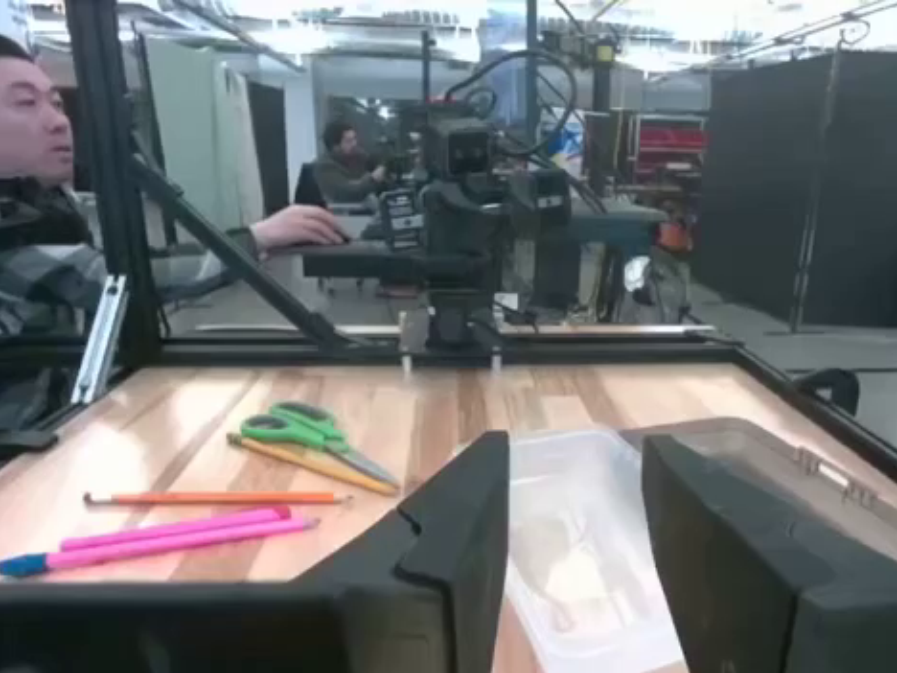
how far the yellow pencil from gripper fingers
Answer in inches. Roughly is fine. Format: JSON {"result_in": 17}
